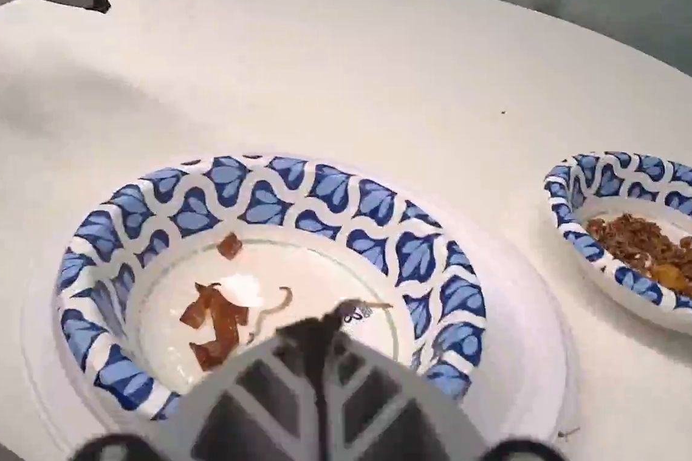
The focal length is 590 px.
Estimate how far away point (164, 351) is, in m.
0.26
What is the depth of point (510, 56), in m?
0.70
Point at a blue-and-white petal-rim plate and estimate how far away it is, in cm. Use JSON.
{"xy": [667, 192], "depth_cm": 41.6}
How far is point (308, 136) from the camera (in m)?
0.47
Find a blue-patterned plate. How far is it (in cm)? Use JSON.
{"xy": [327, 234], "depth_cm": 32.3}
